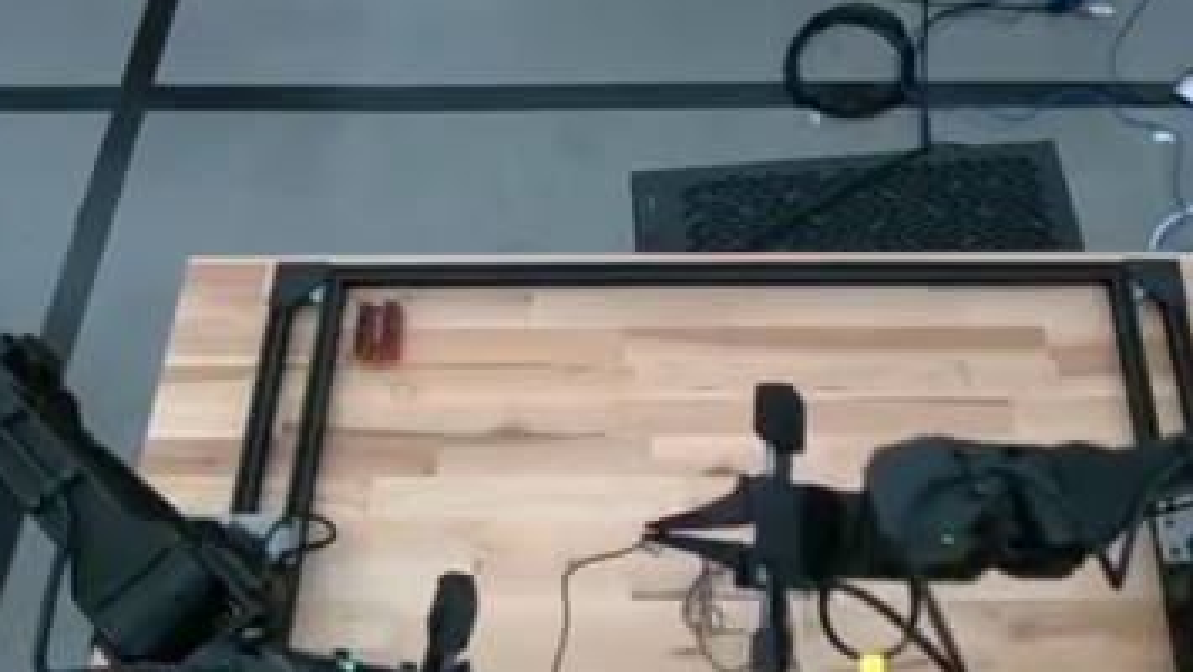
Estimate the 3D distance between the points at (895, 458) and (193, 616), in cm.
39.8
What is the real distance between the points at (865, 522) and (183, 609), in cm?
39.3
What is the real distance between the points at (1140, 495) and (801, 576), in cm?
21.2
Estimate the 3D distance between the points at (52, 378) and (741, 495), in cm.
46.3
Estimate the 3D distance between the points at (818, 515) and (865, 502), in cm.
4.3
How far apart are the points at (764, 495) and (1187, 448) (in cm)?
25.8
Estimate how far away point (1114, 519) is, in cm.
63.2
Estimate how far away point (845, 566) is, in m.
0.647
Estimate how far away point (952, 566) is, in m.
0.645
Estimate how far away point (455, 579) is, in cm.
64.0
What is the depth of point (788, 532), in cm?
60.6
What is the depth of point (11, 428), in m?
0.637
